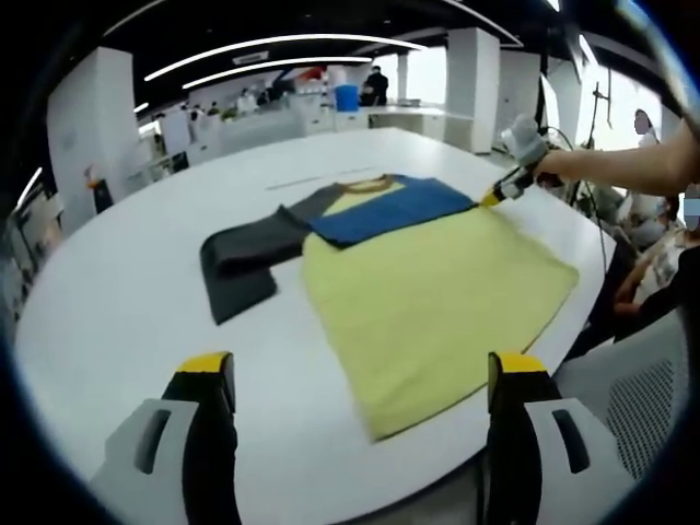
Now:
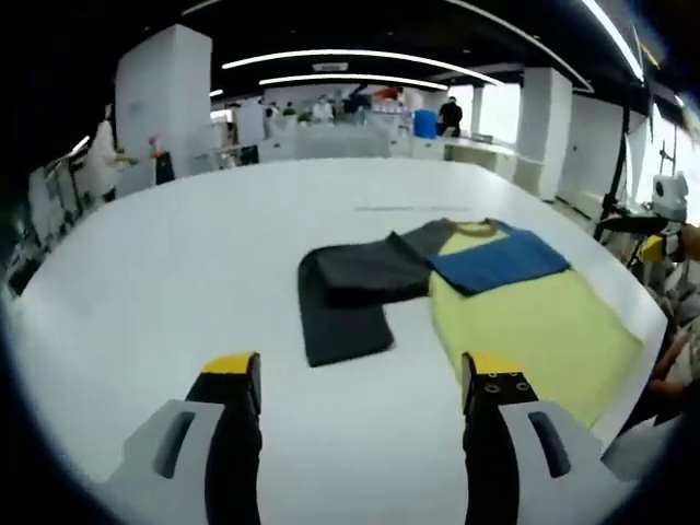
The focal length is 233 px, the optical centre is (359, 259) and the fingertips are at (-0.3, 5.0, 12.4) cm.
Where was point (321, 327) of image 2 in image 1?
[220, 294]
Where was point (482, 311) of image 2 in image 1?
[361, 257]
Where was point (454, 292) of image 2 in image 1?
[329, 247]
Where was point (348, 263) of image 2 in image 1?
[234, 240]
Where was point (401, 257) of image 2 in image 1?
[286, 225]
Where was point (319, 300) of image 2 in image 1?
[217, 274]
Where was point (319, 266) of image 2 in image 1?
[214, 247]
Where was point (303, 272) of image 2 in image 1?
[205, 255]
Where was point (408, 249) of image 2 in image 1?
[291, 218]
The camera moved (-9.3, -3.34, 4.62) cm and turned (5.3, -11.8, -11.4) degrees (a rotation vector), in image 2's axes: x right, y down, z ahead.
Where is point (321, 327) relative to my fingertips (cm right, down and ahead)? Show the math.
Same point in image 1: (220, 294)
Lens distortion: too large to triangulate
Estimated depth ≈ 25.0 cm
Right of the camera ≈ -4.4 cm
Down from the camera ≈ 7.7 cm
From the fingertips = (right, down, depth) - fingertips = (-4.4, 7.7, 25.0) - (-0.3, 5.0, 12.4) = (-4.1, 2.7, 12.6) cm
Between the fingers? no
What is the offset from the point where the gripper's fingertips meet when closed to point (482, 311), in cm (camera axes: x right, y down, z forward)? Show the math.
Same point in image 1: (361, 257)
Lens distortion: too large to triangulate
Estimated depth ≈ 26.1 cm
Right of the camera ≈ 15.6 cm
Down from the camera ≈ 6.6 cm
From the fingertips = (right, down, depth) - fingertips = (15.6, 6.6, 26.1) - (-0.3, 5.0, 12.4) = (15.9, 1.6, 13.7) cm
Between the fingers? no
